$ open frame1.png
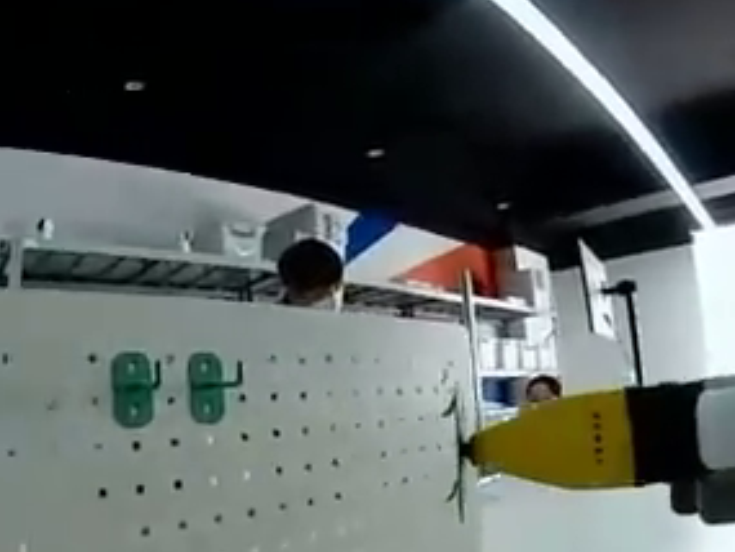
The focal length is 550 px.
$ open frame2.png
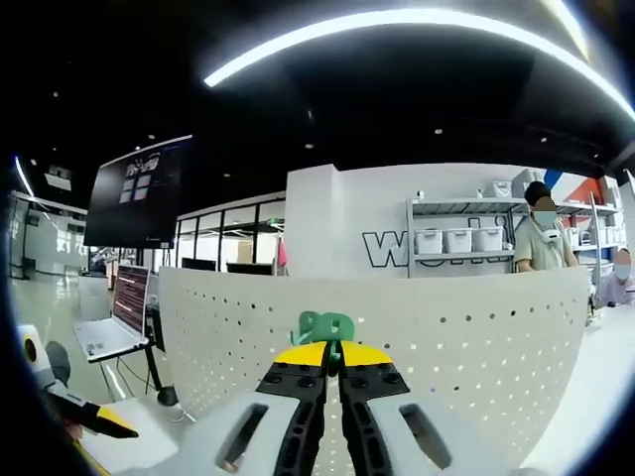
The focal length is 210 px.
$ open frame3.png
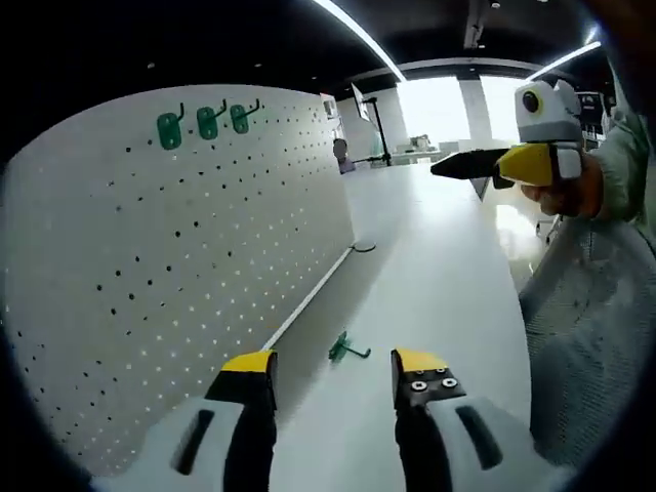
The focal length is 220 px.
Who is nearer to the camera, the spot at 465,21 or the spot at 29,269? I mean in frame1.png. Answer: the spot at 29,269
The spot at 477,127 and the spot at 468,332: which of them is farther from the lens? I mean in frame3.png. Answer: the spot at 477,127
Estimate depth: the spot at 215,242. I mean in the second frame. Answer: 4.35 meters
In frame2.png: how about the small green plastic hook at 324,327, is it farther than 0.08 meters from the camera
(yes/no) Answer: yes
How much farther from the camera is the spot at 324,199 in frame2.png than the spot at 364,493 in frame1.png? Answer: 2.33 meters
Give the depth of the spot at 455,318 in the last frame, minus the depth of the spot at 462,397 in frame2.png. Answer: 0.12 meters
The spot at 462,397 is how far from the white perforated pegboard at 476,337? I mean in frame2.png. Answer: 0.07 meters
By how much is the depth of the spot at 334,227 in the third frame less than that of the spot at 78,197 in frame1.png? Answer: 2.21 meters
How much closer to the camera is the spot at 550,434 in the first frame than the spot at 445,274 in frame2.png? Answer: 2.05 meters
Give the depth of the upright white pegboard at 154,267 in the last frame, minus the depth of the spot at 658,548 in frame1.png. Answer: -0.63 meters
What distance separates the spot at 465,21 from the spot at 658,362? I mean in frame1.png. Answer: 4.05 meters
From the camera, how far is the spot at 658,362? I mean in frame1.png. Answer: 4.97 meters
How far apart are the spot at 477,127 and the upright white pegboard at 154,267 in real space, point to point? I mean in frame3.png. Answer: 6.07 meters
